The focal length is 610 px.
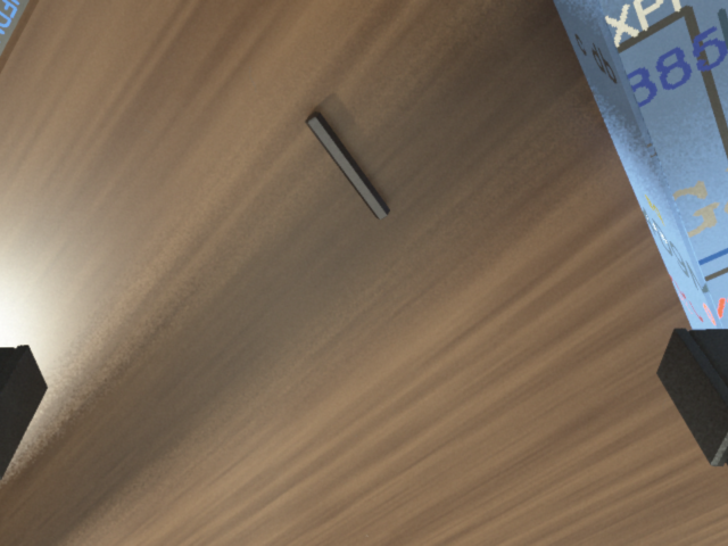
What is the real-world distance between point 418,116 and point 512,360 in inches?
3.48

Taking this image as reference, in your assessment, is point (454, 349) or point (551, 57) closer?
point (551, 57)

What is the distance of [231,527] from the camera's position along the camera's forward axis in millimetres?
246

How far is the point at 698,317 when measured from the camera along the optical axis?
0.541ft

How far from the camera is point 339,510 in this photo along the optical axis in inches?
9.49

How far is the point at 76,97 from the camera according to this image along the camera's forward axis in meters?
0.135

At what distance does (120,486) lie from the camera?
0.226 m

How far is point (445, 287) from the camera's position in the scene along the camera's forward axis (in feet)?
0.572

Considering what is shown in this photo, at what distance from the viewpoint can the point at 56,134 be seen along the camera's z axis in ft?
0.461

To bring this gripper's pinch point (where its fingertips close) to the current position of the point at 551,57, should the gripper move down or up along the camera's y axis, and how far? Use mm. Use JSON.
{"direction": "up", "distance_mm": 61}

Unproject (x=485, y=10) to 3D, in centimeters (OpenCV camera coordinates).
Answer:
(2.5, -5.5, 12.9)

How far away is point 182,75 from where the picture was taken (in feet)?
0.439

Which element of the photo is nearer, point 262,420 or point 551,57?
point 551,57

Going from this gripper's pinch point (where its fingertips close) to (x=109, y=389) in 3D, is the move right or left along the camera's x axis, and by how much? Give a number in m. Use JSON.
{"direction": "left", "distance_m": 0.080}

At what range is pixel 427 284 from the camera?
174mm

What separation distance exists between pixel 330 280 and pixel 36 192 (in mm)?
80

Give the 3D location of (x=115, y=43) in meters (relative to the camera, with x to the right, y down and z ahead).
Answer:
(-0.054, -0.050, 0.129)

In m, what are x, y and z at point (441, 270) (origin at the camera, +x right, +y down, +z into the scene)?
(0.022, -0.001, 0.171)

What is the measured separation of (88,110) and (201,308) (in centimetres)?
6.3

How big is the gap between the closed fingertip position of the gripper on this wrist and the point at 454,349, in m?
0.102

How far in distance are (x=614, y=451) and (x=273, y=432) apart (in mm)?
123

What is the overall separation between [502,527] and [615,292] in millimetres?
125

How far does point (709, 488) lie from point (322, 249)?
0.186 m

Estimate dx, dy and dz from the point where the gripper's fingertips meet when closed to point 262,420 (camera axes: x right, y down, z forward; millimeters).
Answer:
(-32, 37, 113)
